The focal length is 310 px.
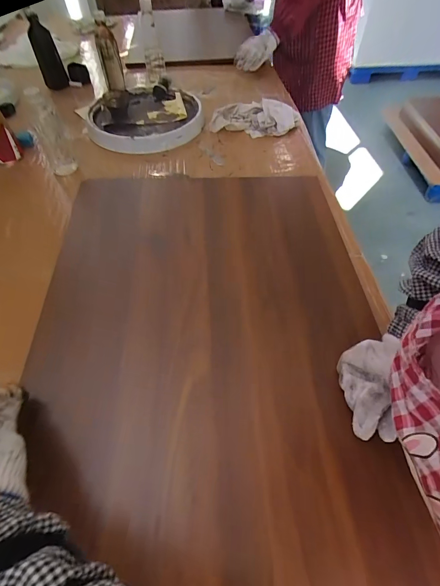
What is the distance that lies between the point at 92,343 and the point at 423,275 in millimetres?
470

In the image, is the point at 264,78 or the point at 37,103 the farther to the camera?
the point at 264,78

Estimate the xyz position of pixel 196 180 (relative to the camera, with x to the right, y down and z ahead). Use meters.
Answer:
(-0.050, -0.240, 0.660)

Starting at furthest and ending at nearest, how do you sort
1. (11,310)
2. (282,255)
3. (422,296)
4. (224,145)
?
(224,145), (282,255), (11,310), (422,296)

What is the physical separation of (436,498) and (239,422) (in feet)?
0.73

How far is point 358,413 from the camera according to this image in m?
0.35

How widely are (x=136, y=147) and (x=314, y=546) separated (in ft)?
2.65

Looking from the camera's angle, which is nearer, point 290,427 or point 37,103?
point 290,427

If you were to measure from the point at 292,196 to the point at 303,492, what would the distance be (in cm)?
53.0

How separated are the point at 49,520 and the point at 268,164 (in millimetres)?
764

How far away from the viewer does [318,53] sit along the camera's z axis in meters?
1.27

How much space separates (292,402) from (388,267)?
163.0 centimetres

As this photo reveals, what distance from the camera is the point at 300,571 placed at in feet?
1.01

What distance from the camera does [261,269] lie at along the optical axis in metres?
0.56

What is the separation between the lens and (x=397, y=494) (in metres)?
0.34

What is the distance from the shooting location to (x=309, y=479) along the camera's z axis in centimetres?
35.0

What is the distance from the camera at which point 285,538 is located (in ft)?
1.06

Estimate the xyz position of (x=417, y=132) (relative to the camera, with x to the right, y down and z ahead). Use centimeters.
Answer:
(145.5, -117.9, 227.5)

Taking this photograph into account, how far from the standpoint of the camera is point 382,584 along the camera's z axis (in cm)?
29.3

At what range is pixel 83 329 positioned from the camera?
0.48 metres

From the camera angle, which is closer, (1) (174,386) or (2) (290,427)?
(2) (290,427)

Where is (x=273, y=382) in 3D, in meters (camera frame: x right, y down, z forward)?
(0.073, 0.122, 0.421)

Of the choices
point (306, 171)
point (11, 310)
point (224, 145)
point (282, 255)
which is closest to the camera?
point (11, 310)
